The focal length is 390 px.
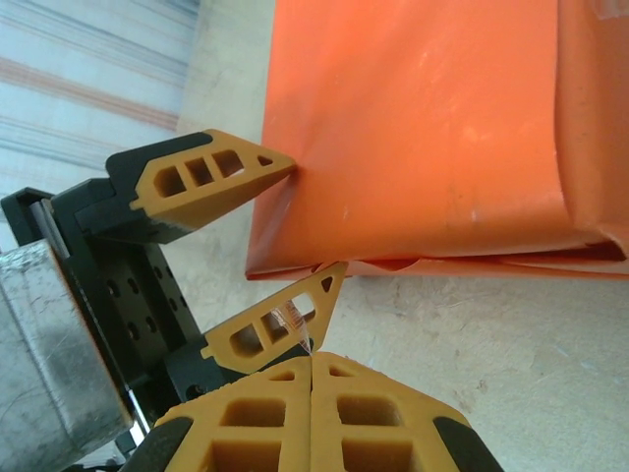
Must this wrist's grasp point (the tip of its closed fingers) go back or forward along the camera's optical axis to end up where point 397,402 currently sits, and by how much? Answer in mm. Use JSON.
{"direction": "back", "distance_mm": 25}

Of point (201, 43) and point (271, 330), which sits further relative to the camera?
point (201, 43)

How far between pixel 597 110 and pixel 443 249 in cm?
4.2

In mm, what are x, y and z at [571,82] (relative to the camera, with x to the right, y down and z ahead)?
(51, -30, 76)

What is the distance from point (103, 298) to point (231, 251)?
27.1 centimetres

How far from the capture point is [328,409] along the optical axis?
6.7 cm

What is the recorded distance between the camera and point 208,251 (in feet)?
1.490

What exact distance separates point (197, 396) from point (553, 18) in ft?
0.466

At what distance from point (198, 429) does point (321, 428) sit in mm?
20

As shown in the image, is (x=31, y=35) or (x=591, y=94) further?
(x=31, y=35)

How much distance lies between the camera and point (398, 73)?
11.7cm

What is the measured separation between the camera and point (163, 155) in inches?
5.61

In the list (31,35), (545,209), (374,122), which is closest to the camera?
(545,209)

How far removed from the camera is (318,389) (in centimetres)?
7.3

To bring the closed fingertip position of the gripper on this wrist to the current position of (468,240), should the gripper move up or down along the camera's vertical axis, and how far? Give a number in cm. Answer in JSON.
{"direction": "up", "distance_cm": 3.2}

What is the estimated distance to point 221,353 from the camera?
0.131m

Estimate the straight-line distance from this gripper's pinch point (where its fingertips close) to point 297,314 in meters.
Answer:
0.050

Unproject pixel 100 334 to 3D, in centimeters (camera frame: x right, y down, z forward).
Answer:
(-6.8, 3.3, 12.4)

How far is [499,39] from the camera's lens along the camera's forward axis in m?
0.089

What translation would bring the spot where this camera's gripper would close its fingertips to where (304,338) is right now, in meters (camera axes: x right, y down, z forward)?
(-0.004, 0.005, 0.048)

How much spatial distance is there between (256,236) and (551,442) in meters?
0.142

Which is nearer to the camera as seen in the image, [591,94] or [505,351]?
[591,94]

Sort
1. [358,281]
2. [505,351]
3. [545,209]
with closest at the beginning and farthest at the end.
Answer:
[545,209] < [505,351] < [358,281]

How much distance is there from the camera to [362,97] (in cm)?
13.2

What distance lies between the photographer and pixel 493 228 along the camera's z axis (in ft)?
0.275

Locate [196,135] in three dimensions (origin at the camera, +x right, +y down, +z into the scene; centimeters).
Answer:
(-4.5, -3.8, 14.9)

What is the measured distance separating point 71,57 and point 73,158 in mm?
168
